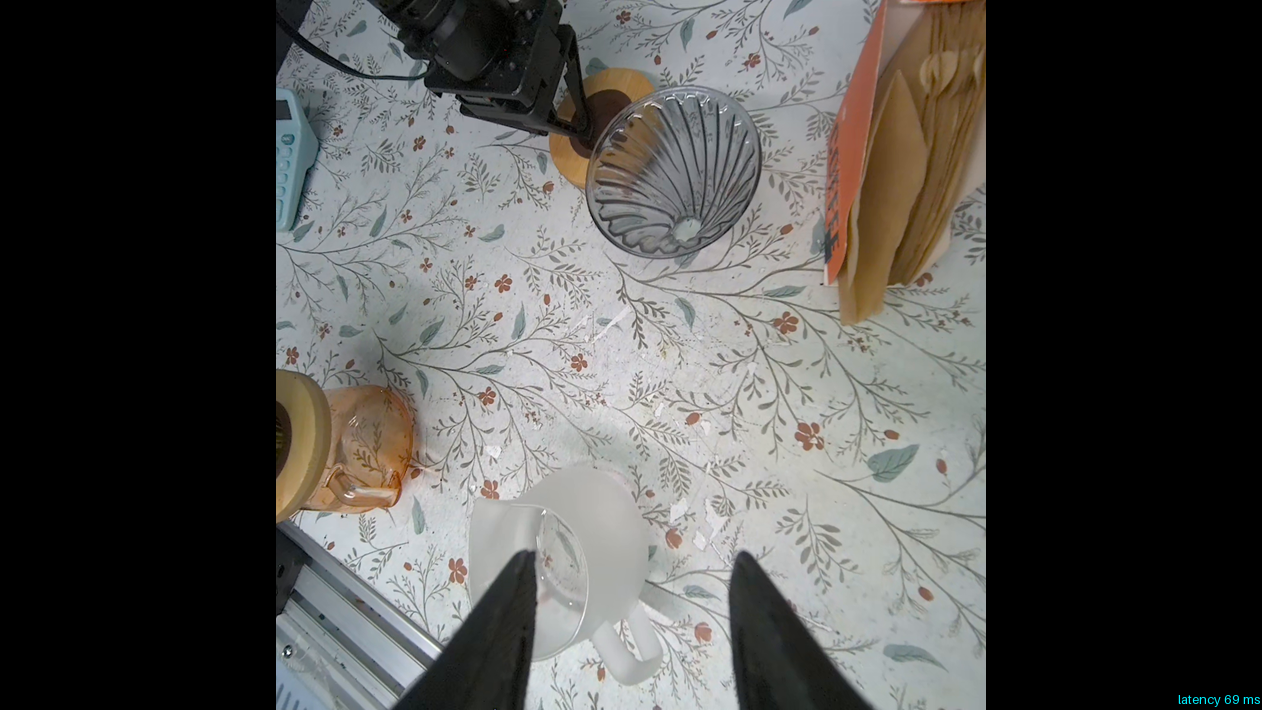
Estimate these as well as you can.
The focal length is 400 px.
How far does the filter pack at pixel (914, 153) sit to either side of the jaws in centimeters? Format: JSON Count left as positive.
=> {"left_cm": -14.4}
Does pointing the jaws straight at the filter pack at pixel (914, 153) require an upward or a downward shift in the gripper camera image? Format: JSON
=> {"value": "up"}
